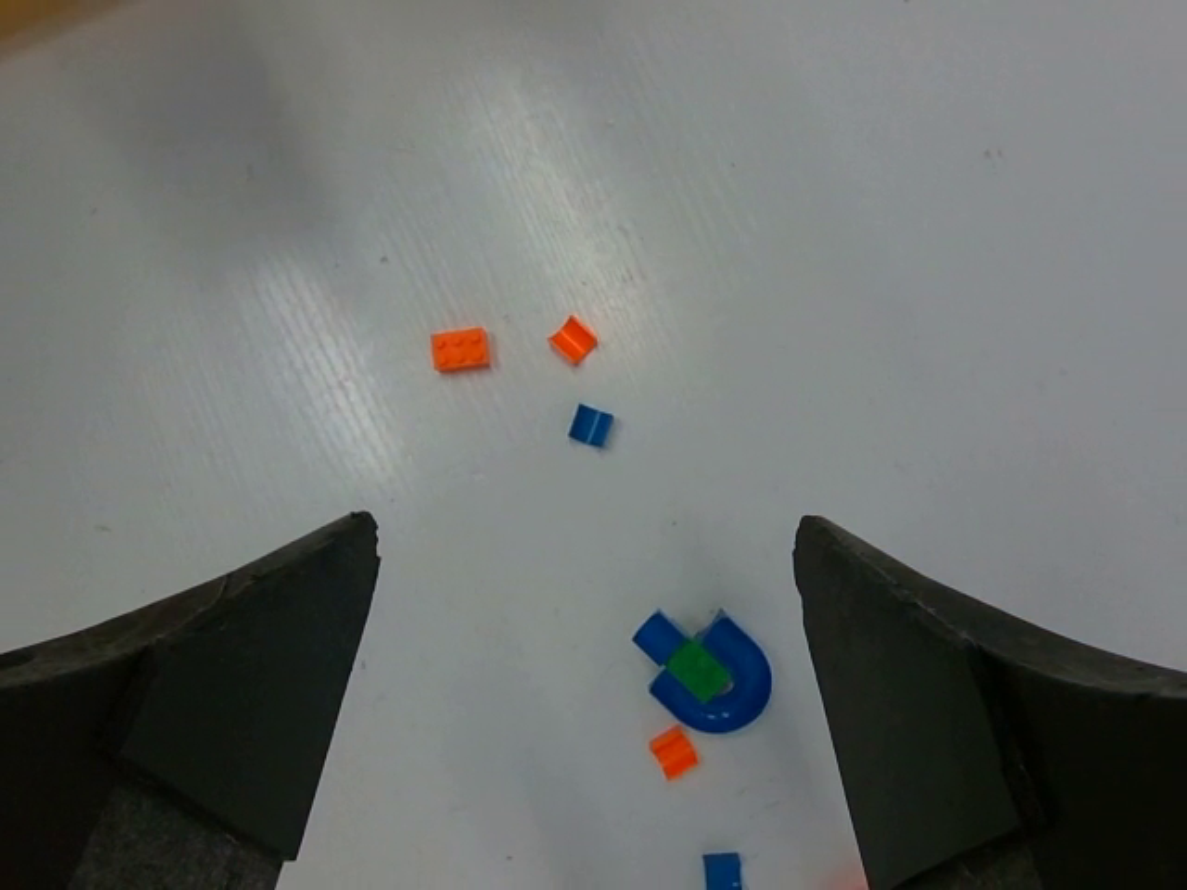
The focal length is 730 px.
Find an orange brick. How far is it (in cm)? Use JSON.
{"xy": [459, 351], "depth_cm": 32.5}
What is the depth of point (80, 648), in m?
0.08
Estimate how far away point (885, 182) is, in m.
0.33
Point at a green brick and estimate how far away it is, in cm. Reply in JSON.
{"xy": [701, 675], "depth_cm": 29.2}
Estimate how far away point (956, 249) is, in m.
0.33
